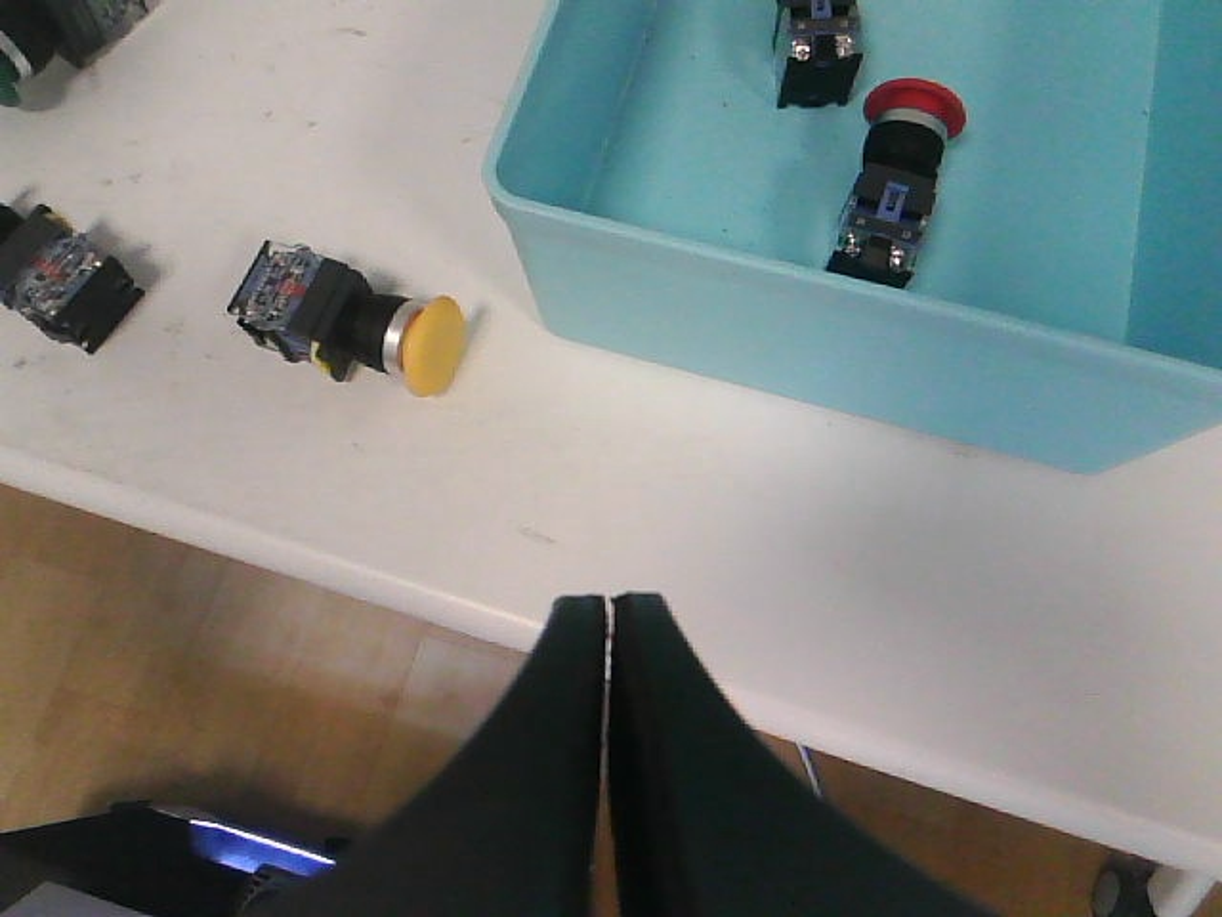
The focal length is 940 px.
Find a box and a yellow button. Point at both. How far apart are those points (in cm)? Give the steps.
Box: pixel (669, 201), depth ≈ 40.2 cm
Yellow button: pixel (434, 342), depth ≈ 35.5 cm
Difference in the image plane ≈ 11.3 cm
Depth difference = 40.2 - 35.5 = 4.7 cm
Total distance = √(difference in the image plane² + depth difference²) = √(11.3² + 4.7²) = 12.2 cm
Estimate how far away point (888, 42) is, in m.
0.428
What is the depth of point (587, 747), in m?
0.080
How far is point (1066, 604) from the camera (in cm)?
34.5
